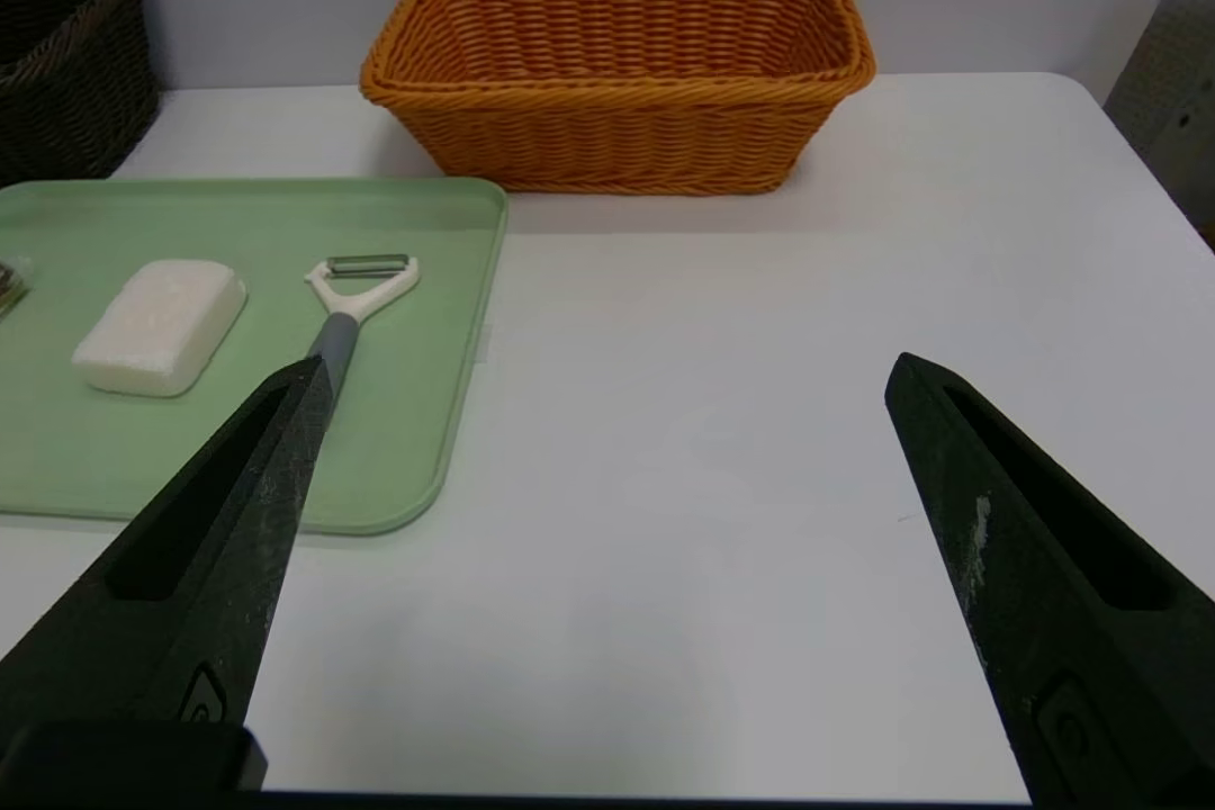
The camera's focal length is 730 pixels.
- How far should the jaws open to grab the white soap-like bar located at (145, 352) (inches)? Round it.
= 3
